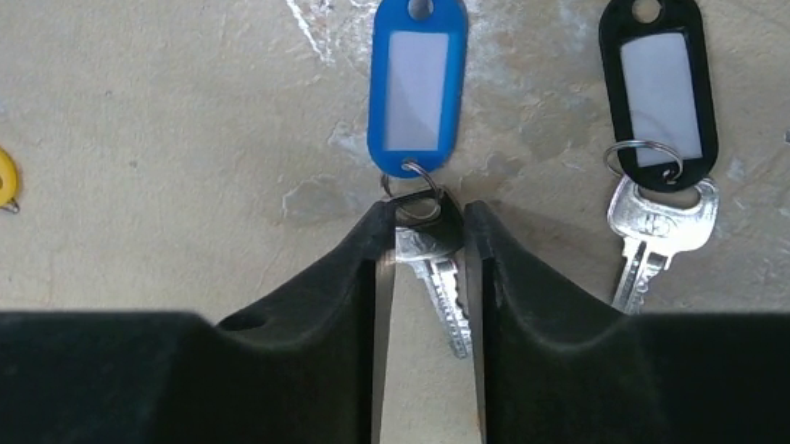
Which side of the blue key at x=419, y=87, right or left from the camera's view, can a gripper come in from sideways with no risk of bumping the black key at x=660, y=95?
Left
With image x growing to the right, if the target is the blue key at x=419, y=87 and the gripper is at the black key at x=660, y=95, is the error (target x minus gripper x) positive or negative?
Negative
